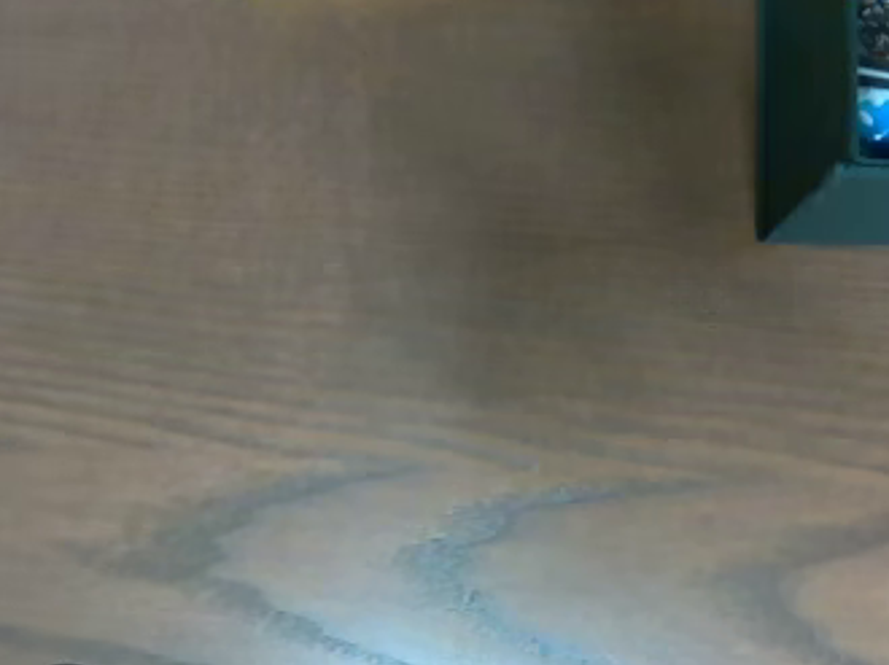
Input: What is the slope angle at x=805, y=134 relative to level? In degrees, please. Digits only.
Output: 89
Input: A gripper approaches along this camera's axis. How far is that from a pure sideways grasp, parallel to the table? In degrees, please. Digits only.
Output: 79
